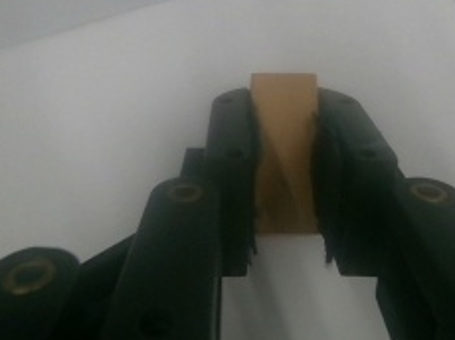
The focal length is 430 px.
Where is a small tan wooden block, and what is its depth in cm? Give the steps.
Location: (283, 91)
Endpoints: (284, 74), (284, 232)
Size in the image = 232 − 74 = 158 px
Real size ≈ 3.4 cm
Distance = focal length × real size ÷ size in the image = 430 × 3.4 ÷ 158 = 9.3 cm
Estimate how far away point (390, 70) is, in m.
0.125
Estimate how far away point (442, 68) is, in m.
0.126
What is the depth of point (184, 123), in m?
0.115
